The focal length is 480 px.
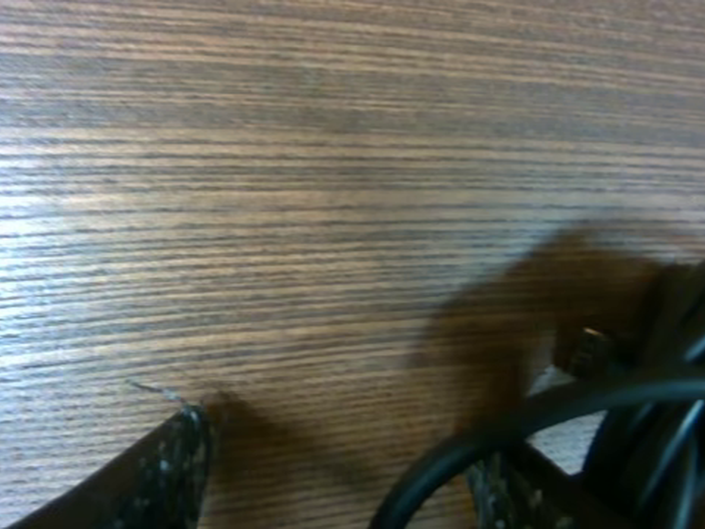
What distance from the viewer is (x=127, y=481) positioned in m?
0.06

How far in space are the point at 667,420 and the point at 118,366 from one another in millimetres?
103

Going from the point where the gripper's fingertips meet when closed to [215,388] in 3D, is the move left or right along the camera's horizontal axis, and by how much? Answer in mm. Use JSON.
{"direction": "left", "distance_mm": 27}

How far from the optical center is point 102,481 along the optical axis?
0.207 feet

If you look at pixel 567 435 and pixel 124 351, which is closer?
pixel 124 351

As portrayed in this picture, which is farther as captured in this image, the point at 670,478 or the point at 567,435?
the point at 567,435

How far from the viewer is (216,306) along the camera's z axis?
0.10 meters

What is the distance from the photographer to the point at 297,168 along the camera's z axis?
0.341 ft

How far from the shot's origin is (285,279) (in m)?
0.10

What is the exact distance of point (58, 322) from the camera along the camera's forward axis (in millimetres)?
93

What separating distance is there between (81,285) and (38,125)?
0.03 metres

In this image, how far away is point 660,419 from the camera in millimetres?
82

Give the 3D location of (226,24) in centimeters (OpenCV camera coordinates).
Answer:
(-2.7, -5.1, 10.0)

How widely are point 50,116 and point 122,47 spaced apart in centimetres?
2.0

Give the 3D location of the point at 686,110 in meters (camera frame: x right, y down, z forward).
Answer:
(0.091, -0.042, 0.129)

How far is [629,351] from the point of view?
0.351 ft

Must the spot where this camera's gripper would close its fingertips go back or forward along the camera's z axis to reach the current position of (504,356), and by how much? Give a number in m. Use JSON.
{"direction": "forward", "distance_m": 0.021}

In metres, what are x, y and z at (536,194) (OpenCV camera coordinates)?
(0.046, -0.017, 0.118)

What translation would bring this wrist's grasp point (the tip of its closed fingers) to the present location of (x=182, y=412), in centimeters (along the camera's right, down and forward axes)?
(-3.0, -0.6, -0.6)

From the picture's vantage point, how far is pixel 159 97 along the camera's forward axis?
0.319ft

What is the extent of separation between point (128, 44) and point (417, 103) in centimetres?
6.3

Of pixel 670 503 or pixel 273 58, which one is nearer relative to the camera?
pixel 670 503

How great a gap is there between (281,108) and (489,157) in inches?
1.99

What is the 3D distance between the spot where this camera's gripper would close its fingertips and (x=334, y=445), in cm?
1.3

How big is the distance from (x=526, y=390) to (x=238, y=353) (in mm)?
70
